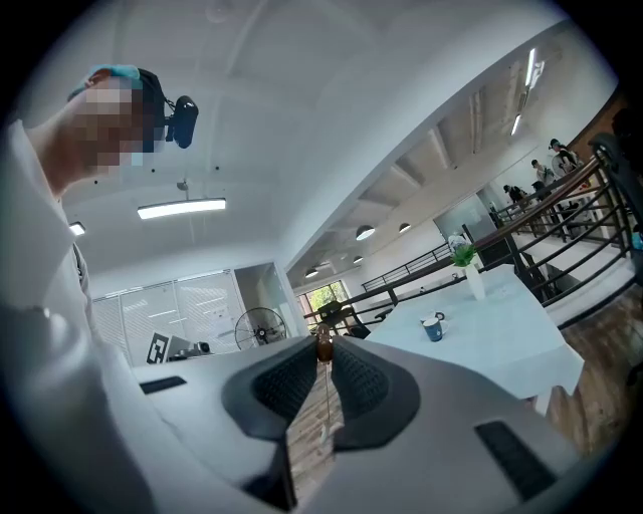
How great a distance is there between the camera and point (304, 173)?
2442mm

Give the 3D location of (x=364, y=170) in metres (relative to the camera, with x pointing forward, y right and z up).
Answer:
(1.591, 0.476, 1.043)

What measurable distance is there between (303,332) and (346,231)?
4671 mm

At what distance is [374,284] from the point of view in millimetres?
7743

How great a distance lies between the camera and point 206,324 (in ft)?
6.852

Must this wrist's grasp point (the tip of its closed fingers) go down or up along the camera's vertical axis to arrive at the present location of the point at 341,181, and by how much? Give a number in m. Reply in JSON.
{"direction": "up", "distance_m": 1.098}

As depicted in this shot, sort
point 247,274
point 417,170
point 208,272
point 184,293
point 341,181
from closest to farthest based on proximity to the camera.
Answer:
point 341,181 < point 184,293 < point 208,272 < point 247,274 < point 417,170

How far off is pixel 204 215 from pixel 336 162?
286.1 cm

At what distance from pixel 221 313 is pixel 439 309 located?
302.0cm

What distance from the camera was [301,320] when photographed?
306.0 centimetres

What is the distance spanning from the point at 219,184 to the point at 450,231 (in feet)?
27.237

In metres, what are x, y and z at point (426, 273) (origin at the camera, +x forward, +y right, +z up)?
(1.338, 1.025, -0.142)

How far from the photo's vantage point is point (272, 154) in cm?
240.2

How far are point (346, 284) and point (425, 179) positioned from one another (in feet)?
19.321

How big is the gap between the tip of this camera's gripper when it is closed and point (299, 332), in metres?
3.241

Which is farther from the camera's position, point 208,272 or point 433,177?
point 433,177

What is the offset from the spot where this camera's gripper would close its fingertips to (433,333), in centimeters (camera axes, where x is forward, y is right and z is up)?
(43.4, 49.0, -27.4)

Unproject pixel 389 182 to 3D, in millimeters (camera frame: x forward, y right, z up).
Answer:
(4731, 2304, 2705)

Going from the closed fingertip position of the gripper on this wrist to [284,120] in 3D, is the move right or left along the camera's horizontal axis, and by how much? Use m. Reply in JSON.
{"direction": "left", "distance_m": 0.616}

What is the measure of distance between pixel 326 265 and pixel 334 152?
5.105m

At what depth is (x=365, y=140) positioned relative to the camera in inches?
59.00

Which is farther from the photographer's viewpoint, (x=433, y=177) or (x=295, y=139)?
(x=433, y=177)

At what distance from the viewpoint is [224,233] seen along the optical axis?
298.4 cm

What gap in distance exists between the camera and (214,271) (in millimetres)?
2553

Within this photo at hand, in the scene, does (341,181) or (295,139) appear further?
(295,139)

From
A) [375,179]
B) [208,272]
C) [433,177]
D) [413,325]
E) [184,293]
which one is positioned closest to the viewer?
[413,325]

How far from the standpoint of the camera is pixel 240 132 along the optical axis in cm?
176.2
